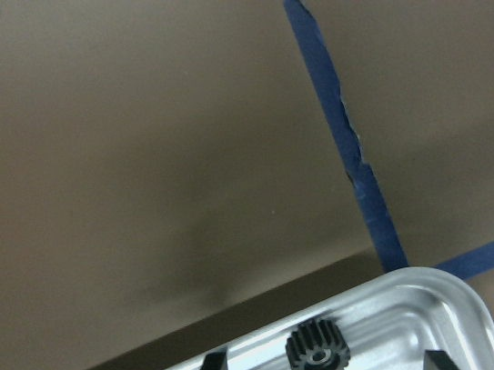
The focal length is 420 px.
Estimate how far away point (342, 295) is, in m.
0.15
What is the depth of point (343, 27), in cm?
16.7
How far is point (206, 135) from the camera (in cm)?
16.6
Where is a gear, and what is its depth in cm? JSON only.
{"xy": [318, 352], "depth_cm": 15.2}
